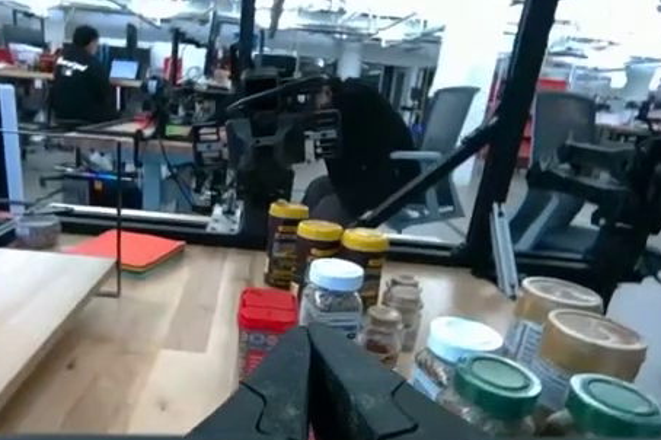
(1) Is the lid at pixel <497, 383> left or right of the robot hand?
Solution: Right
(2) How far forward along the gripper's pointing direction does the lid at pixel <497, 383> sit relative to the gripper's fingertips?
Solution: 121 millimeters
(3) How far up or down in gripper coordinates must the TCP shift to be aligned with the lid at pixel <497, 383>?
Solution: Down: 94 millimeters
